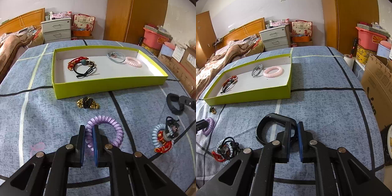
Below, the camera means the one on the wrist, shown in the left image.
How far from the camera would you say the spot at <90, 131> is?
4.8 inches.

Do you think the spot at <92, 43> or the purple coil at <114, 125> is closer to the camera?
The purple coil at <114, 125>.

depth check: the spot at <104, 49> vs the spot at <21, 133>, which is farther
The spot at <104, 49>.

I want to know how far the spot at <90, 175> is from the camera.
3.3 inches.

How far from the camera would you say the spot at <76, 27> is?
47.9 inches.

